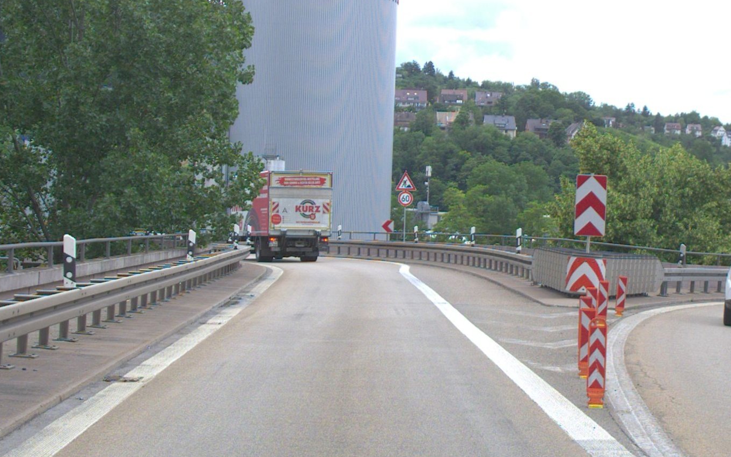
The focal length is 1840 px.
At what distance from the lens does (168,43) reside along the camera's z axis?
146 feet

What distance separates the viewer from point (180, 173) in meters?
43.7

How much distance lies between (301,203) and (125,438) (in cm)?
5811

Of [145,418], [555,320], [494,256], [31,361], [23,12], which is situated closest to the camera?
[145,418]

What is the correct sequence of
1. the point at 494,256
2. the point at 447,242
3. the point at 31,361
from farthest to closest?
the point at 447,242, the point at 494,256, the point at 31,361

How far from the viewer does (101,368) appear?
696 inches

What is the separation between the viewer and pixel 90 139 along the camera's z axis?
45.3 m

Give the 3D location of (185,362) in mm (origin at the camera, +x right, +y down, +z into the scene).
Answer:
(-1903, 1408, 19446)

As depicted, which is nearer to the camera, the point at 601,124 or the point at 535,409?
the point at 535,409

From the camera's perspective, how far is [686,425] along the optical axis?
14400 millimetres

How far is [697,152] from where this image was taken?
63161 millimetres

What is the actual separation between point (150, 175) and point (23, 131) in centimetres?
319

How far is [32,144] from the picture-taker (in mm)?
47080

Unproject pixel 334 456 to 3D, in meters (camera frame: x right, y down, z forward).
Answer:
(-0.21, 1.47, 11.92)

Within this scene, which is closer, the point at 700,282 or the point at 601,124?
the point at 700,282

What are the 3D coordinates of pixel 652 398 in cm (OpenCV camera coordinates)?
(258, 152, 1648)

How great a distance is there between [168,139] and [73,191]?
4.88 meters

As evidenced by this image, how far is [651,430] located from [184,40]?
31950 mm

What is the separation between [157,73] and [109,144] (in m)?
2.13

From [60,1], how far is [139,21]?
6.77ft

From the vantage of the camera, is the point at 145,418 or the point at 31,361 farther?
the point at 31,361

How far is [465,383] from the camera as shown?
58.0 ft

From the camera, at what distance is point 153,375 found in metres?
17.9
